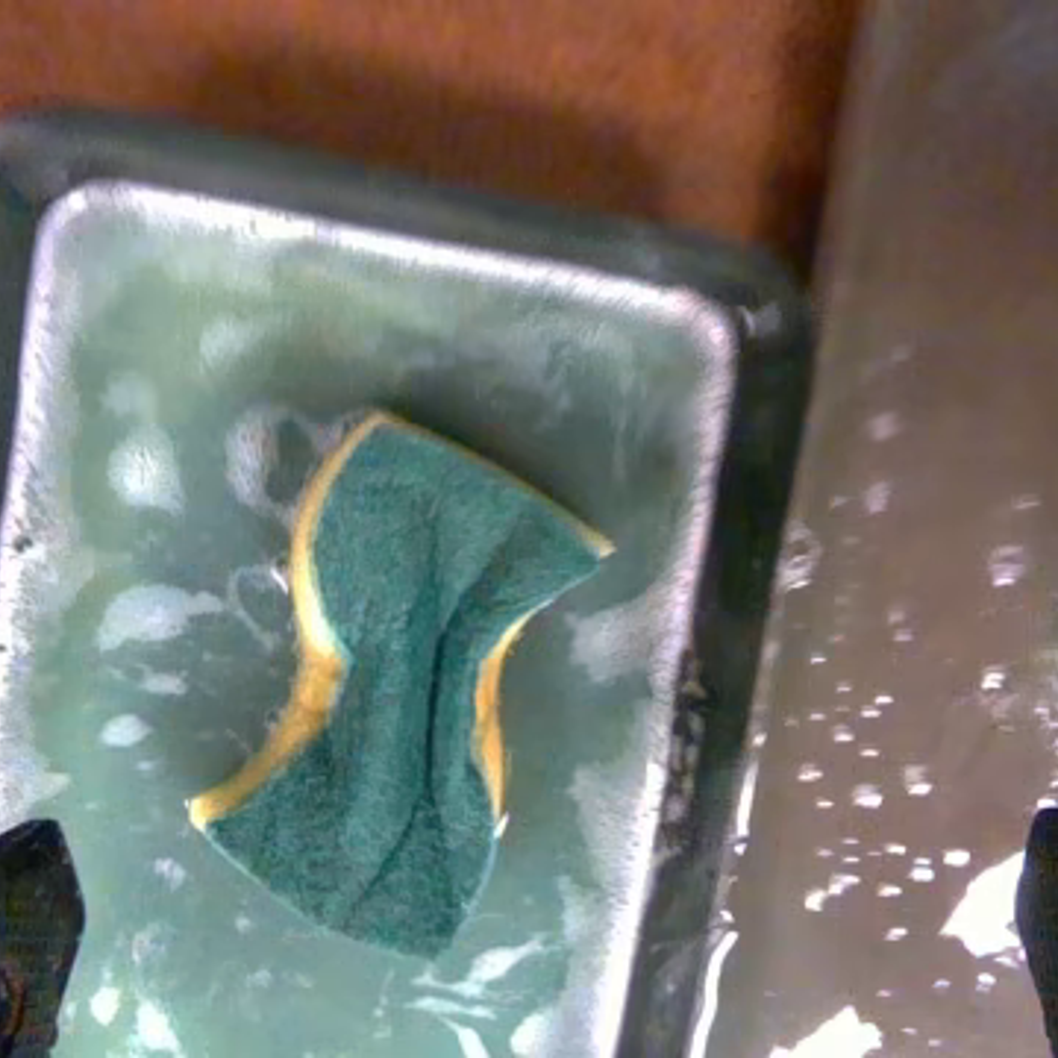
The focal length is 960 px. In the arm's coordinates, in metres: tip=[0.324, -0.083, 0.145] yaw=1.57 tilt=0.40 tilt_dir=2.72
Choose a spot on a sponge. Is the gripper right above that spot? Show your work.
Sponge: at (439, 548)
Spot straight below the gripper: (456, 623)
Error right in the image ≈ -0.004 m
Error up in the image ≈ 0.018 m
Image right, in the arm's axes = (cos(yaw), sin(yaw)) = (cos(1.57), sin(1.57)) = (0.001, 1.000)
Image up, in the arm's axes = (-sin(yaw), cos(yaw)) = (-1.000, 0.001)
Move = error right × image right + error up × image up = -0.004 × (0.001, 1.000) + 0.018 × (-1.000, 0.001) = (-0.018, -0.004) m
New position = tip + move = (0.324, -0.083) + (-0.018, -0.004) = (0.306, -0.087) m
Length of the move = √((-0.018)² + (-0.004)²) = 0.018 m
Lined up (within 0.02 m)? 0.018 < 0.02, so yes
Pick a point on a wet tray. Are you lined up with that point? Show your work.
Wet tray: at (210, 292)
Spot straight below the gripper: (456, 623)
Error right in the image ≈ -0.059 m
Error up in the image ≈ 0.079 m
Image right, in the arm's axes = (cos(yaw), sin(yaw)) = (cos(1.57), sin(1.57)) = (0.001, 1.000)
Image up, in the arm's axes = (-sin(yaw), cos(yaw)) = (-1.000, 0.001)
Move = error right × image right + error up × image up = -0.059 × (0.001, 1.000) + 0.079 × (-1.000, 0.001) = (-0.079, -0.059) m
New position = tip + move = (0.324, -0.083) + (-0.079, -0.059) = (0.245, -0.142) m
Length of the move = √((-0.079)² + (-0.059)²) = 0.099 m
Lined up (within 0.02 m)? 0.099 ≥ 0.02, so no
